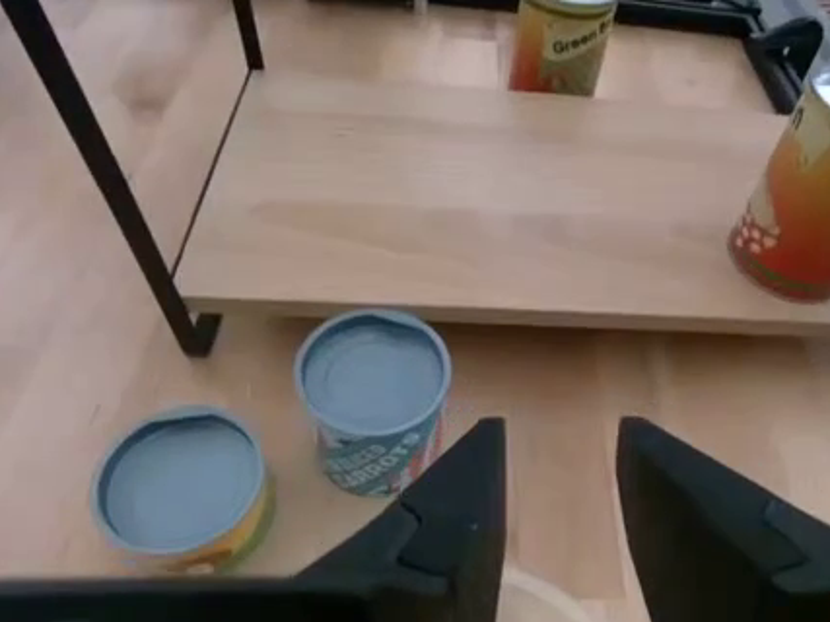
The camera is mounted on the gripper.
Q1. If the end effector travels 0.72 metres straight along where it's pointed, does it stop short of the carrot can near (551, 47)?
A1. nope

